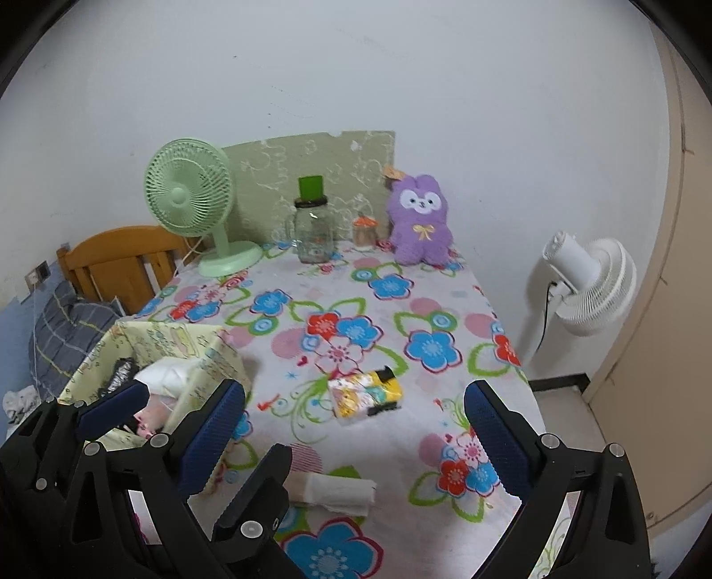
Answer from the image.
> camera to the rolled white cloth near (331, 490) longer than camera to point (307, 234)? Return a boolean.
False
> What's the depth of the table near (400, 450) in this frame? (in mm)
247 millimetres
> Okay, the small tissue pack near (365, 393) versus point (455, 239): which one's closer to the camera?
The small tissue pack near (365, 393)
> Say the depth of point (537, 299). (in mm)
774 millimetres
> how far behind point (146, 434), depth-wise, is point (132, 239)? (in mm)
462 millimetres
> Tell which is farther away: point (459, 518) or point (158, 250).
Point (158, 250)
